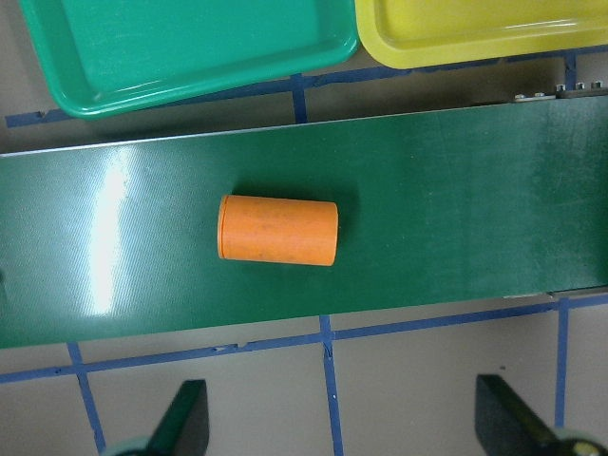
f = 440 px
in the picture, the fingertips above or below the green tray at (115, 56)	below
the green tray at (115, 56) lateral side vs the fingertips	left
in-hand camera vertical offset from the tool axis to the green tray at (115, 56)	up by 17.5 cm
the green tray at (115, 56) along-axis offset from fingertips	22.2 cm
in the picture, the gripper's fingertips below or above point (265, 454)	above
